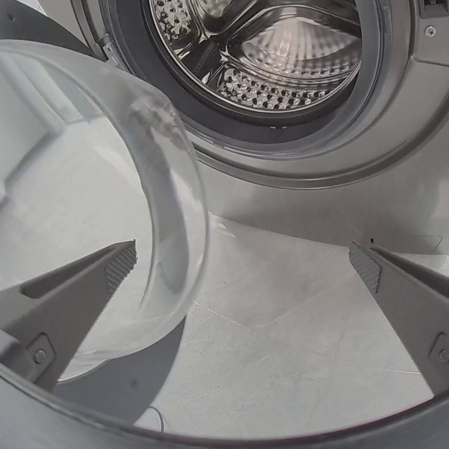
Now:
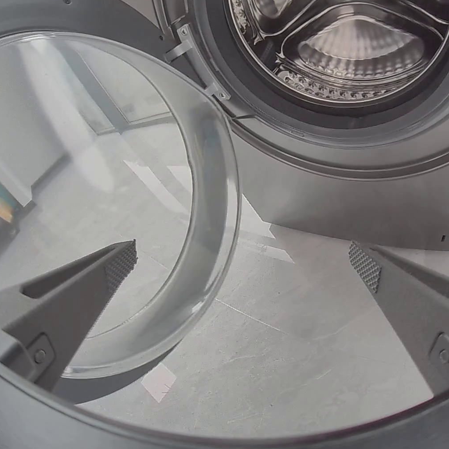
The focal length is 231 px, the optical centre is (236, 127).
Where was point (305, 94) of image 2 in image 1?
[231, 100]
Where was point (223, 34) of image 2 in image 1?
[145, 47]
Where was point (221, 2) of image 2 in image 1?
[140, 18]
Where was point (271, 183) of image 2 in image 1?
[209, 183]
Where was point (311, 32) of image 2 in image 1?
[253, 32]
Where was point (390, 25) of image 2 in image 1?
[329, 26]
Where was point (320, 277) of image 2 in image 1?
[262, 269]
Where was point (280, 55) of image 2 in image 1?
[225, 53]
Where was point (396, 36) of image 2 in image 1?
[337, 37]
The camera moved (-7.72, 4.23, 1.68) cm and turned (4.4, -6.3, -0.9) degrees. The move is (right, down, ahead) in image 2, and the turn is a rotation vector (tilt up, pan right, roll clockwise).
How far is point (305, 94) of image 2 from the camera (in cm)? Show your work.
Match in image 1: (231, 100)
Lens distortion: small
Without the rotation = (231, 100) rotated by (-4.4, 6.3, 0.9) degrees = (257, 118)
Shift in x = 257 - 305 = -48 px
Pixels from centre = 257 - 236 = 21 px
Depth = (focal length × move right - pixels from centre × move ahead) / shift = (231 × (-7.72) - 21 × 1.68) / (-48) = (-1783.32 - 35.28) / (-48) = -1818.6 / (-48) = 37.9 cm
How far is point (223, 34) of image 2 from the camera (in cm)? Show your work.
Match in image 1: (145, 47)
Lens distortion: too large to triangulate
Estimated depth ≈ 31.8 cm
